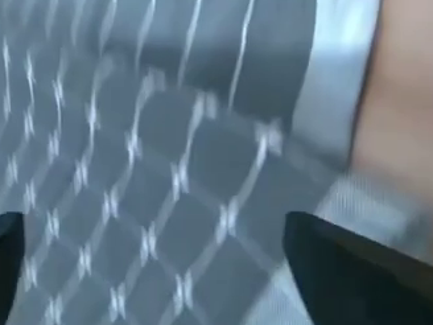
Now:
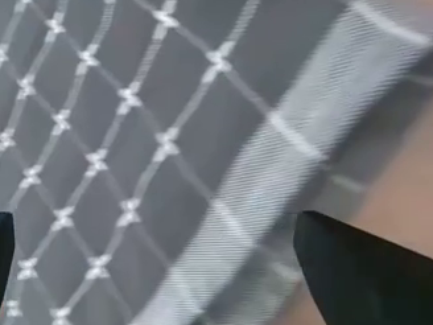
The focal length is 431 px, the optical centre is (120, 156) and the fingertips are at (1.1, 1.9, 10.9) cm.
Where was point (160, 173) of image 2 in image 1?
[178, 322]
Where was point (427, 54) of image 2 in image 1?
[405, 227]
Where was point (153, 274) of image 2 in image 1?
out of view
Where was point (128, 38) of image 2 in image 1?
[146, 195]
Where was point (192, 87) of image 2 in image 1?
[204, 242]
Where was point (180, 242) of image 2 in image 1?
out of view
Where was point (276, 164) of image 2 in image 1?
[284, 324]
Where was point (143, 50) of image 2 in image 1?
[159, 206]
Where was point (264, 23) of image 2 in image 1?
[263, 194]
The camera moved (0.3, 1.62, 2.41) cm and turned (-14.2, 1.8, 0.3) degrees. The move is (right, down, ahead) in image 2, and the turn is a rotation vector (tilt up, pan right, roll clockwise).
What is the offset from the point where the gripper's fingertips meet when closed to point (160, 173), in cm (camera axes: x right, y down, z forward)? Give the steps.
In image 1: (178, 322)
Lens distortion: small
Without the rotation = (178, 322) rotated by (14.2, -1.8, -0.3) degrees = (162, 207)
Parallax in y = 207 - 173 = 34 px
Pixels from centre = 207 - 156 = 51 px
Depth = (focal length · move down - pixels from centre · move ahead) / parallax = (431 · 1.62 - 51 · 2.41) / 34 = (698.22 - 122.91) / 34 = 575.31 / 34 = 16.9 cm
Right of the camera = (x - centre x) · depth / focal length = (160 - 120) · 16.9 / 431 = 1.6 cm
Down from the camera = (y - centre y) · depth / focal length = (173 - 156) · 16.9 / 431 = 0.7 cm
From the fingertips = (right, down, depth) - fingertips = (1.6, 0.7, 16.9) - (1.1, 1.9, 10.9) = (0.5, -1.2, 6.0) cm
Would closing now pinch that exact spot? no
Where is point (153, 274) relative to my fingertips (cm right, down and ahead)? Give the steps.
In image 1: out of view, so can't triangulate
Depth by eye ≈ 17.0 cm
Right of the camera = (x - centre x) · depth / focal length = (153 - 120) · 17.0 / 431 = 1.3 cm
Down from the camera = (y - centre y) · depth / focal length = (274 - 156) · 17.0 / 431 = 4.7 cm
From the fingertips = (right, down, depth) - fingertips = (1.3, 4.7, 17.0) - (1.1, 1.9, 10.9) = (0.2, 2.8, 6.1) cm
Would closing now pinch that exact spot? no
